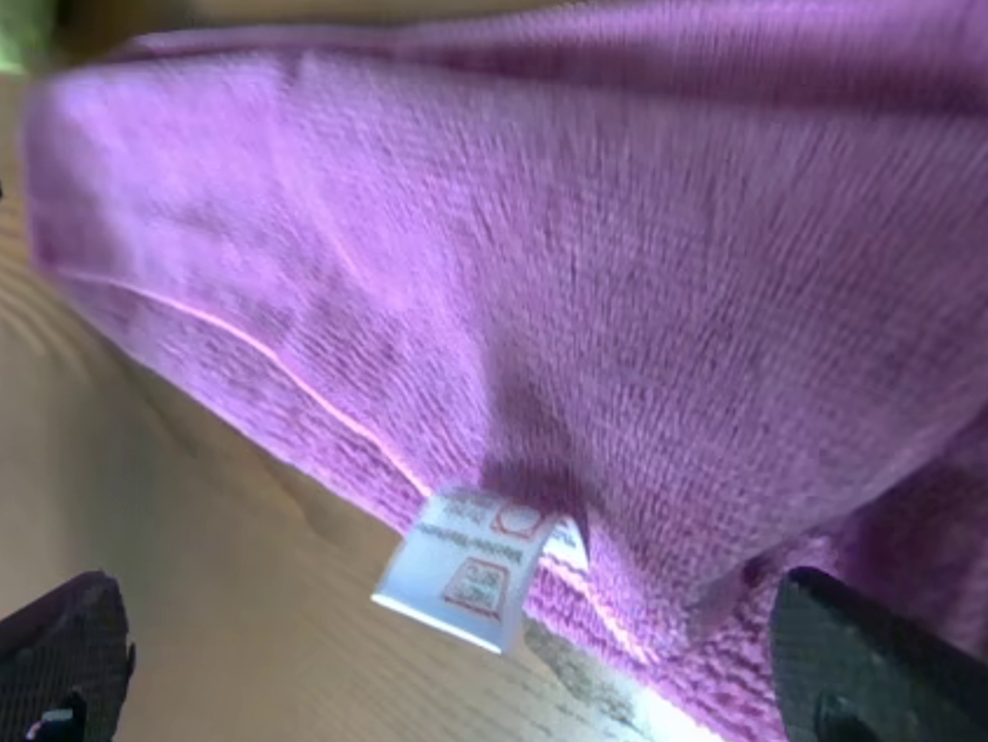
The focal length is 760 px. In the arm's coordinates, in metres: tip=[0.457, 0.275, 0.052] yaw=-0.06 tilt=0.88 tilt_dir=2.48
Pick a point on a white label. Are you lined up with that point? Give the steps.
White label: at (457, 576)
Where the gripper would land, going straight down: (469, 620)
Error right in the picture ≈ -0.005 m
Error up in the picture ≈ 0.004 m
Picture right, in the arm's axes = (cos(yaw), sin(yaw)) = (cos(-0.06), sin(-0.06)) = (0.998, -0.060)
Picture up, in the arm's axes = (-sin(yaw), cos(yaw)) = (0.060, 0.998)
Move = error right × picture right + error up × picture up = -0.005 × (0.998, -0.060) + 0.004 × (0.060, 0.998) = (-0.005, 0.004) m
Target = tip + move = (0.457, 0.275) + (-0.005, 0.004) = (0.452, 0.279) m
Distance to move = √((-0.005)² + 0.004²) = 0.006 m
Lined up (within 0.02 m)? 0.006 < 0.02, so yes
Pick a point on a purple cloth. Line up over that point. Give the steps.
Purple cloth: at (649, 260)
Where the gripper would land, going straight down: (469, 620)
Error right in the picture ≈ 0.008 m
Error up in the picture ≈ 0.050 m
Picture right, in the arm's axes = (cos(yaw), sin(yaw)) = (cos(-0.06), sin(-0.06)) = (0.998, -0.060)
Picture up, in the arm's axes = (-sin(yaw), cos(yaw)) = (0.060, 0.998)
Move = error right × picture right + error up × picture up = 0.008 × (0.998, -0.060) + 0.050 × (0.060, 0.998) = (0.011, 0.049) m
Target = tip + move = (0.457, 0.275) + (0.011, 0.049) = (0.468, 0.324) m
Distance to move = √(0.011² + 0.049²) = 0.050 m
Lined up before the move (within 0.02 m)? 0.050 ≥ 0.02, so no
